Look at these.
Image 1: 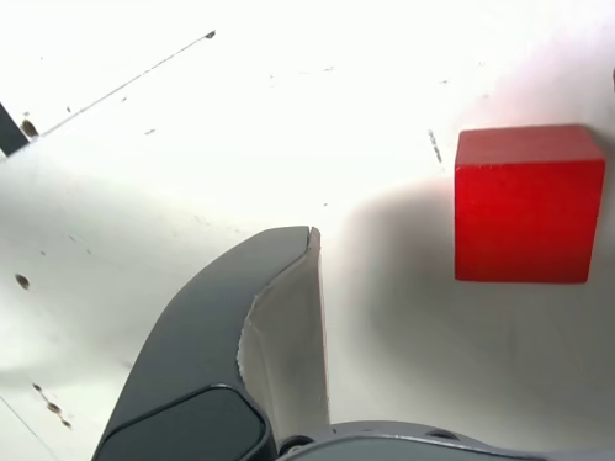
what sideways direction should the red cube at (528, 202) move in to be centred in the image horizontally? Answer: Left.
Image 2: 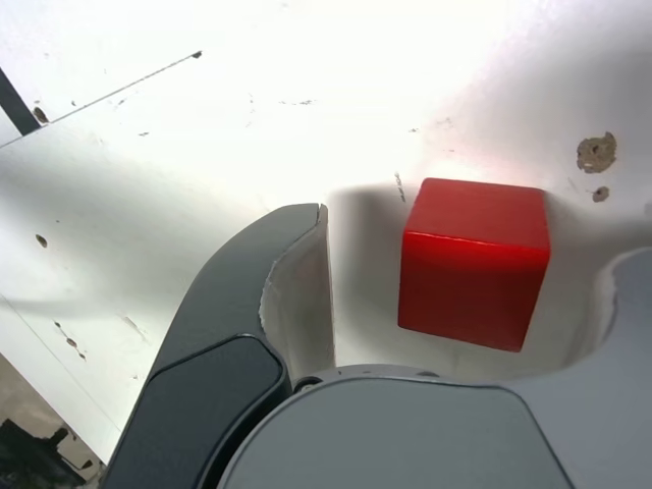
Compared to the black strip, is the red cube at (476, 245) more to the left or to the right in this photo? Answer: Right.
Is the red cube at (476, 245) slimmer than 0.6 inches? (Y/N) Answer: N.
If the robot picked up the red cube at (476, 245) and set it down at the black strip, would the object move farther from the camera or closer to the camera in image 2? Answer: Farther.
